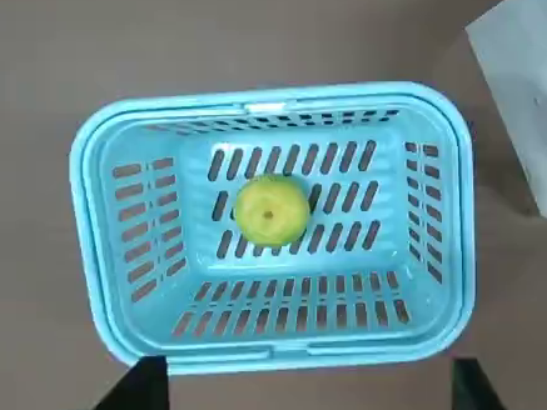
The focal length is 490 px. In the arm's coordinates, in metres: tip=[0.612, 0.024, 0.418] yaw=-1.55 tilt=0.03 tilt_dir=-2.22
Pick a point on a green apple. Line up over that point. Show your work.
Green apple: pixel (270, 208)
Going straight down, the gripper lands at: (329, 199)
Gap right in the picture ≈ -0.060 m
Gap up in the picture ≈ 0.000 m
Picture right, in the arm's axes = (cos(yaw), sin(yaw)) = (cos(-1.55), sin(-1.55)) = (0.021, -1.000)
Picture up, in the arm's axes = (-sin(yaw), cos(yaw)) = (1.000, 0.021)
Move = gap right · picture right + gap up · picture up = -0.060 · (0.021, -1.000) + 0.000 · (1.000, 0.021) = (-0.001, 0.060) m
Goal = tip + move = (0.612, 0.024) + (-0.001, 0.060) = (0.611, 0.084) m
Length of the move = √((-0.001)² + 0.060²) = 0.060 m
Lined up before the move (within 0.02 m)? 0.060 ≥ 0.02, so no
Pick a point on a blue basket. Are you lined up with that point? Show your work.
Blue basket: pixel (374, 288)
Going straight down, the gripper lands at: (329, 199)
Gap right in the picture ≈ 0.049 m
Gap up in the picture ≈ -0.089 m
Picture right, in the arm's axes = (cos(yaw), sin(yaw)) = (cos(-1.55), sin(-1.55)) = (0.021, -1.000)
Picture up, in the arm's axes = (-sin(yaw), cos(yaw)) = (1.000, 0.021)
Move = gap right · picture right + gap up · picture up = 0.049 · (0.021, -1.000) + (-0.089) · (1.000, 0.021) = (-0.088, -0.051) m
Goal = tip + move = (0.612, 0.024) + (-0.088, -0.051) = (0.524, -0.027) m
Length of the move = √((-0.088)² + (-0.051)²) = 0.102 m
Lined up (within 0.02 m)? 0.102 ≥ 0.02, so no
